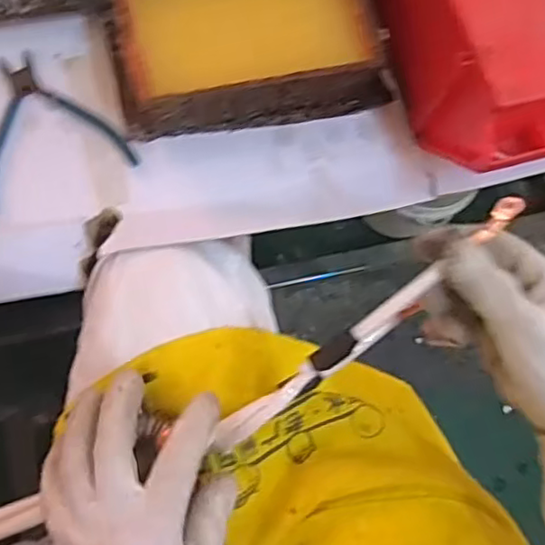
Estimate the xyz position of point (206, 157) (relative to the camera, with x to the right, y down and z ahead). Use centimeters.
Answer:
(-5.6, -9.7, 53.3)

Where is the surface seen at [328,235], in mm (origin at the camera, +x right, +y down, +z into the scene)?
(118, -81, 1376)

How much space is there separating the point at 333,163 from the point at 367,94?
0.223 ft

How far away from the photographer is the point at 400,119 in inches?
22.26

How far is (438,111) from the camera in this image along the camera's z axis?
519 mm

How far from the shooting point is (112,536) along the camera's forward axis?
36.0 cm

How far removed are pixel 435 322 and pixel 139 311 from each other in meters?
0.20

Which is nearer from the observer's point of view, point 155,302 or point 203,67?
point 155,302

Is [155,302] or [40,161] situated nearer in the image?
[155,302]

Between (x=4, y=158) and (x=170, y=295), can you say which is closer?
(x=170, y=295)

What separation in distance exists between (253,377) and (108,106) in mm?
260

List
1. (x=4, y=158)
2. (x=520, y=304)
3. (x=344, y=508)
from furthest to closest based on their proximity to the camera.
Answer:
(x=4, y=158) → (x=344, y=508) → (x=520, y=304)

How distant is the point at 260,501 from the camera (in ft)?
1.43

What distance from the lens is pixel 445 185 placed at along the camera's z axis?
1.803ft

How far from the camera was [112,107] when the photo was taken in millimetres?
535

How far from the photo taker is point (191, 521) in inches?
14.94

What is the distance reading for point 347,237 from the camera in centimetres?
139.0

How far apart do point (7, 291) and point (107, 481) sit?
21.5cm

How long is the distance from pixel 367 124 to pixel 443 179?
80 millimetres

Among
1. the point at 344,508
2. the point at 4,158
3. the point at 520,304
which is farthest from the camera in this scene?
the point at 4,158

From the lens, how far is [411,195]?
0.55m

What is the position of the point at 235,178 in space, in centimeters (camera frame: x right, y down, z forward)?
(-3.1, -7.9, 53.3)

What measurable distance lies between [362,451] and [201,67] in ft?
1.07
